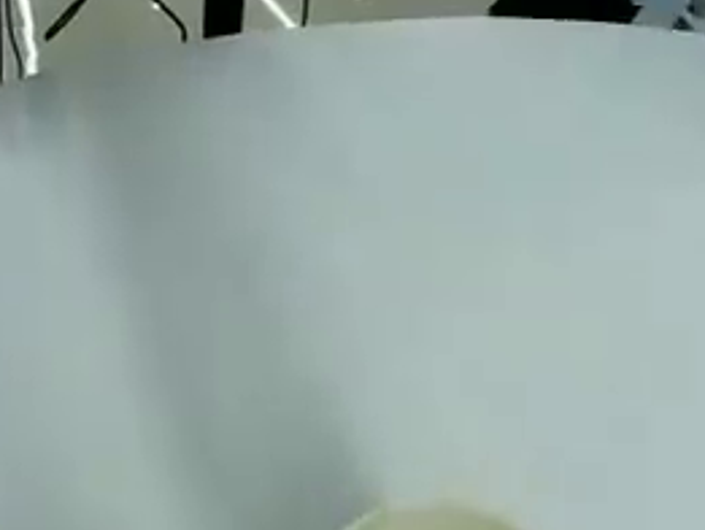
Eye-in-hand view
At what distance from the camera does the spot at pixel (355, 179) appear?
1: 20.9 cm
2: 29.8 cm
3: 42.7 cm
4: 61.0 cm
2: 29.8 cm
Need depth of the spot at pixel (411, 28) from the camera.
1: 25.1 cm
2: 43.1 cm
2: 43.1 cm
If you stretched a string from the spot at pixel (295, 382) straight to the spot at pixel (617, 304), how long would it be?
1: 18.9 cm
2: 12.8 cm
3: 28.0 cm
1: 18.9 cm
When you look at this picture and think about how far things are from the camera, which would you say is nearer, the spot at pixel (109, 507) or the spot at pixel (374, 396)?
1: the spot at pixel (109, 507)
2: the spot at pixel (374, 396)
1: the spot at pixel (109, 507)
